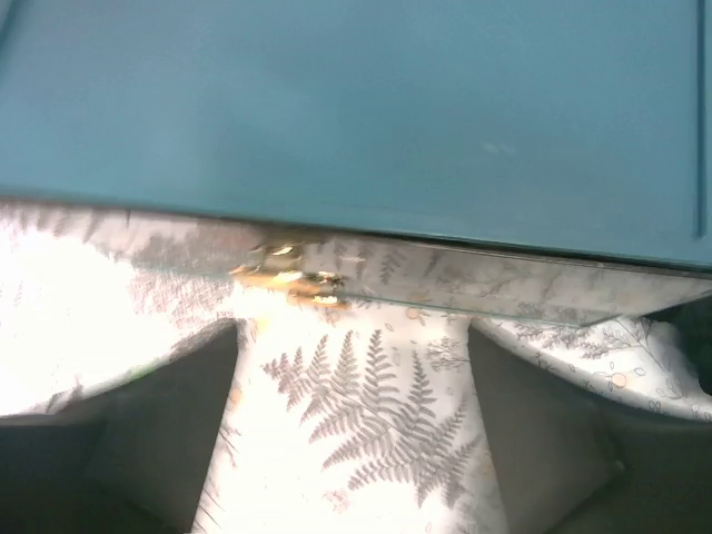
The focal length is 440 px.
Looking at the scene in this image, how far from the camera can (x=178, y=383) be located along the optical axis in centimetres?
10.1

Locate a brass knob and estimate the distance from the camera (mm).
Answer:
[292, 278], 190 mm

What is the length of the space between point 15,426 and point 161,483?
4.7 centimetres

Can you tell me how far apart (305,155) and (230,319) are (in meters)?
0.194

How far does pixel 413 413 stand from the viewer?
0.943ft

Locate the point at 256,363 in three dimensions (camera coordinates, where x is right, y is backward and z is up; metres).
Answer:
(-0.072, -0.313, -0.065)

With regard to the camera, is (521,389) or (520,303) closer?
(521,389)

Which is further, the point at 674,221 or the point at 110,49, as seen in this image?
the point at 110,49

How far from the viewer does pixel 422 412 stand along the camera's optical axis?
0.287 m

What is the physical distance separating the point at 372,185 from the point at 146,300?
256 millimetres

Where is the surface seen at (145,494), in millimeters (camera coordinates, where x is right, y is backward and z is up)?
(-42, -86, -44)

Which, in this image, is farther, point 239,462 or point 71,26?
point 239,462

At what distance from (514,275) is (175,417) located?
0.425 ft

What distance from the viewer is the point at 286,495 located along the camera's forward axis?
289 millimetres

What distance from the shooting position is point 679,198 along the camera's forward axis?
0.454ft

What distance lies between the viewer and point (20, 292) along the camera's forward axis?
363 millimetres

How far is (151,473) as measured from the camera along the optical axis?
0.089m

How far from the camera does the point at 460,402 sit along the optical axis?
0.932ft
